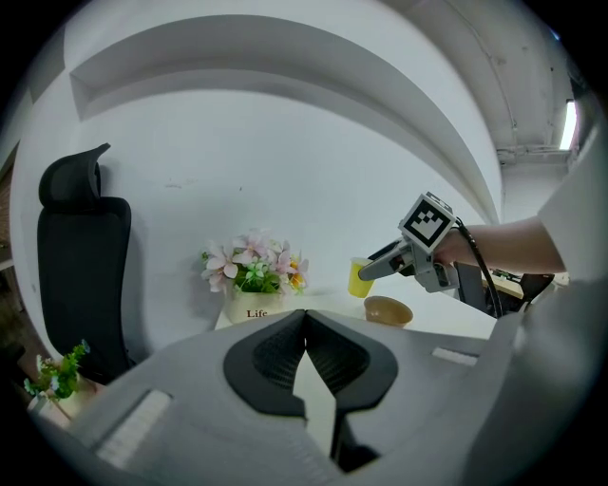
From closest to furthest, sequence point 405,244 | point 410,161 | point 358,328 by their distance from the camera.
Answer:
point 358,328
point 405,244
point 410,161

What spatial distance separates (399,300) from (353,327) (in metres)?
0.468

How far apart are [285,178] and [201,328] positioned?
0.496 metres

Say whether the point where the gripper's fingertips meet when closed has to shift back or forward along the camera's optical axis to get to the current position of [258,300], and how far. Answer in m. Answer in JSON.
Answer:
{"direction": "forward", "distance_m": 0.147}

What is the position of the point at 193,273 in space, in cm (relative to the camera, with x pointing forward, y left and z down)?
(31.3, 28.8, 8.3)

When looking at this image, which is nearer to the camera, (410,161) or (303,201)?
(303,201)

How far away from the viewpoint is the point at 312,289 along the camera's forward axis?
42.5 cm

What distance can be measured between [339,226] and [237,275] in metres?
0.304

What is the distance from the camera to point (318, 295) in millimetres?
426

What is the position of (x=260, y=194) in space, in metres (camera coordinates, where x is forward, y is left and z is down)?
(0.335, 0.107, -0.119)

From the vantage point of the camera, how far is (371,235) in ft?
1.507

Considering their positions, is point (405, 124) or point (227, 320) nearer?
point (227, 320)

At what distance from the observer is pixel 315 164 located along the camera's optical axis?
1.182 feet

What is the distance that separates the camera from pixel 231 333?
0.227 feet

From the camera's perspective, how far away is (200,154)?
0.890ft

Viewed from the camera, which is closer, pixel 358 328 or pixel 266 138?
pixel 358 328

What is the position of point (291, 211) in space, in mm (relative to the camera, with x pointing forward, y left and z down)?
(365, 34, -80)

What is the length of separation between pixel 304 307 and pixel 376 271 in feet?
0.708

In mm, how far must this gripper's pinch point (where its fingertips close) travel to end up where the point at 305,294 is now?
327

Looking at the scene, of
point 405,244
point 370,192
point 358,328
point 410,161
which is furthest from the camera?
point 410,161

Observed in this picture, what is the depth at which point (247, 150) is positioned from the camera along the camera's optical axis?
304mm

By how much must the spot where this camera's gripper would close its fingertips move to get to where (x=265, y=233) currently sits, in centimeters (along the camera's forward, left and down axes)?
(17.9, 8.8, -7.0)

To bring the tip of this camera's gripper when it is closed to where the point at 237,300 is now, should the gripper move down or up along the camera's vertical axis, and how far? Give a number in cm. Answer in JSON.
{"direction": "down", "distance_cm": 6.0}

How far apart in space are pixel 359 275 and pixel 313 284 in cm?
18.8

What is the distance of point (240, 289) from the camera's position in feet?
0.789

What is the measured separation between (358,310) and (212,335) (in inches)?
14.76

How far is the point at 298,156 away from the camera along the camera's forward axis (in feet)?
1.125
